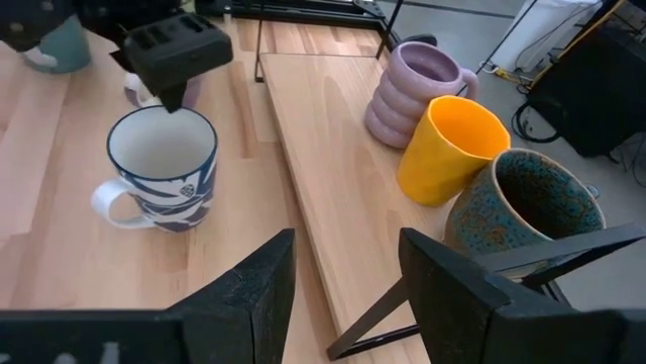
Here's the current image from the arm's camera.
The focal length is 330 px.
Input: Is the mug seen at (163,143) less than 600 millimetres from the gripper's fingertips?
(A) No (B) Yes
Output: B
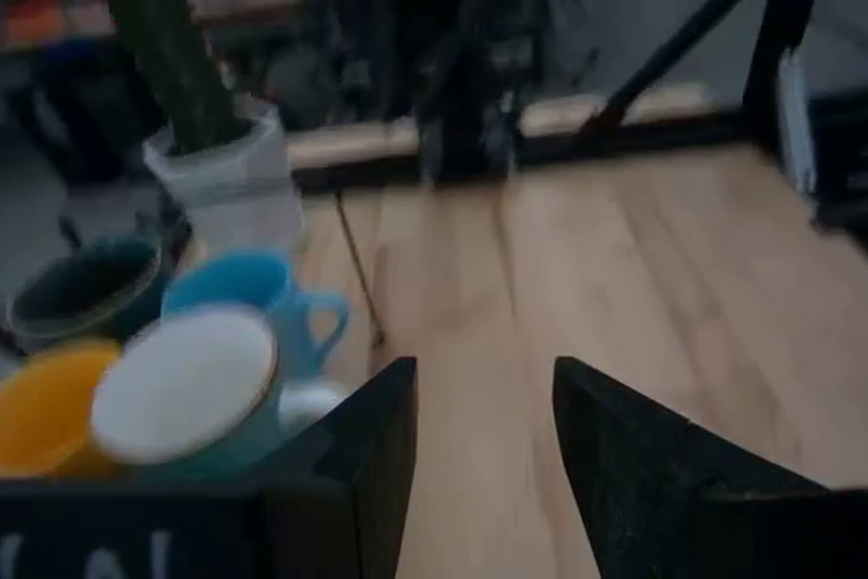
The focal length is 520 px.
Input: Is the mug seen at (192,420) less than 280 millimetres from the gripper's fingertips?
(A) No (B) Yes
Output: B
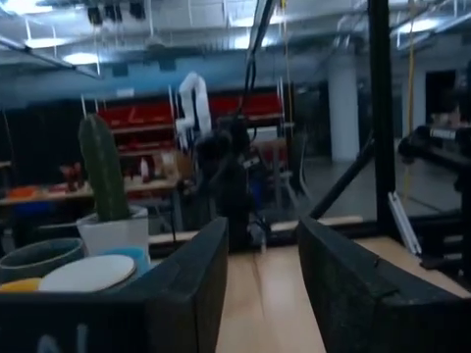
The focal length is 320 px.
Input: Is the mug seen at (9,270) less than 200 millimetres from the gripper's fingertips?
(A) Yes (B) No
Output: B
